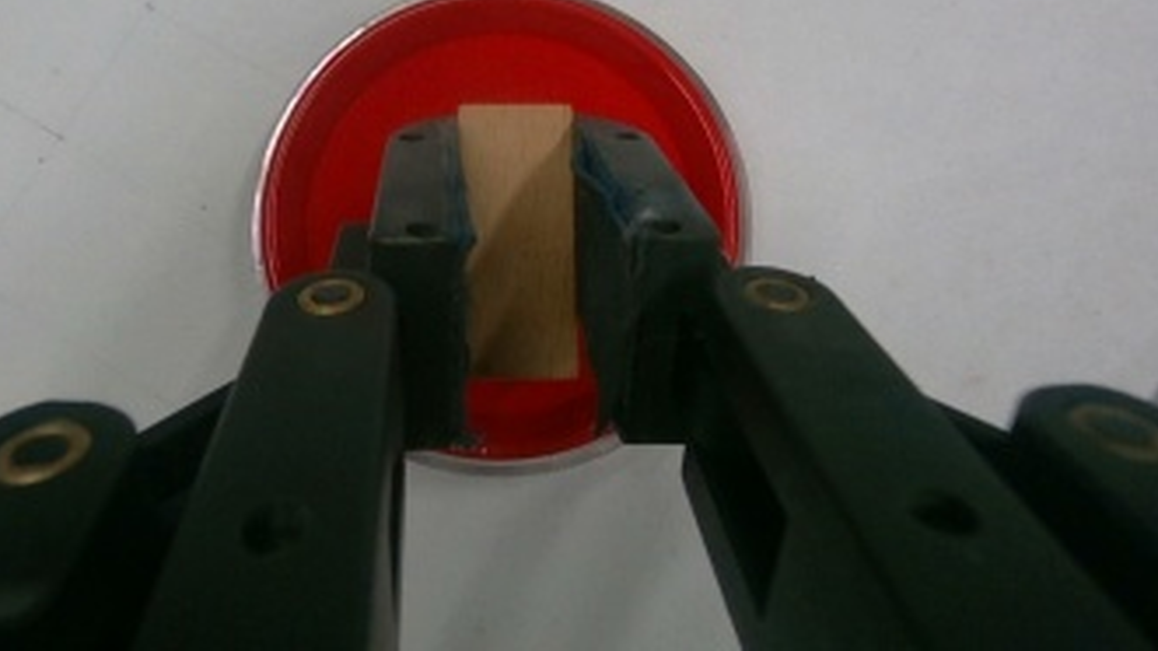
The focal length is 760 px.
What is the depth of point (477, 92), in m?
0.127
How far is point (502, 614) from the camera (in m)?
0.126
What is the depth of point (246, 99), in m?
0.142
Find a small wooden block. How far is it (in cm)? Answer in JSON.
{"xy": [519, 239], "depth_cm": 9.9}
